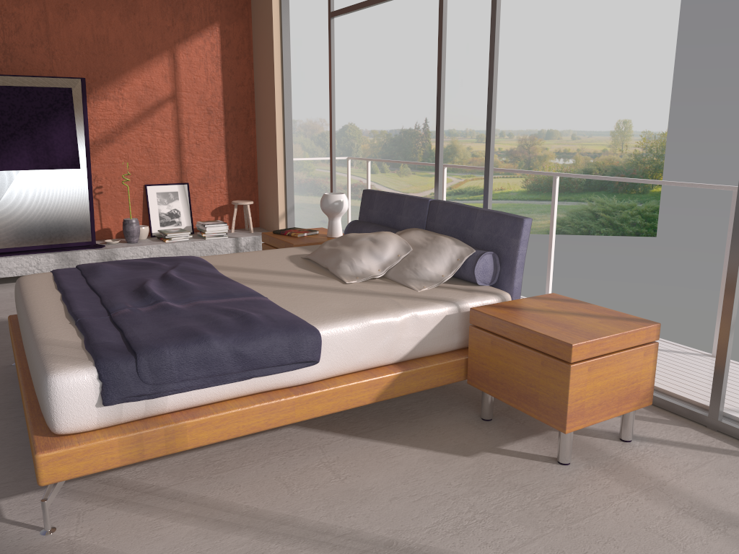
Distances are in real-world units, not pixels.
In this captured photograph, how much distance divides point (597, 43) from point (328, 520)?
2253 centimetres

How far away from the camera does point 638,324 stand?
9.15 feet

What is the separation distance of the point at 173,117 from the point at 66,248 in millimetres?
1774

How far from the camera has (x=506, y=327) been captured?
9.35 feet

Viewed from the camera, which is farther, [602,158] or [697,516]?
[602,158]

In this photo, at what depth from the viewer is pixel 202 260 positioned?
4062mm

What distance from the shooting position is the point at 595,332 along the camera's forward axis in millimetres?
2679

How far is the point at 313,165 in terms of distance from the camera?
23.9 m

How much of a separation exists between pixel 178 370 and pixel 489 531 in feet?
4.22

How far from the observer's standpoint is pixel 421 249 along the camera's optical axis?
3618 millimetres

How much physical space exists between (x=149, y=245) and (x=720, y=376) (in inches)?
202

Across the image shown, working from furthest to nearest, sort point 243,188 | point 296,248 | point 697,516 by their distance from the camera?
point 243,188, point 296,248, point 697,516

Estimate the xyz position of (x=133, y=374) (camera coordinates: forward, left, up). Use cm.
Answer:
(235, 87, -36)

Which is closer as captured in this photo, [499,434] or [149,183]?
[499,434]

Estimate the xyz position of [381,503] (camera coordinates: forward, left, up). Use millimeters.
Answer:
(2449, -46, -866)

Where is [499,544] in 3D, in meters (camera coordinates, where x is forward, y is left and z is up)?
(2.21, -0.45, -0.92)

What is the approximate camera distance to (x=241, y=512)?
7.83 ft

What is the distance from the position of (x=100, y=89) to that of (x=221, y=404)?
16.1 feet

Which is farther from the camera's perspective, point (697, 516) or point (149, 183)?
point (149, 183)

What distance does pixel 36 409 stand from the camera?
2.54 metres

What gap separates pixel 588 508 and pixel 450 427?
805mm

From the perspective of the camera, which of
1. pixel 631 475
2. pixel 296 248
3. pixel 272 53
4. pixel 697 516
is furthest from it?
pixel 272 53

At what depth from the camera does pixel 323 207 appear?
4.92 m
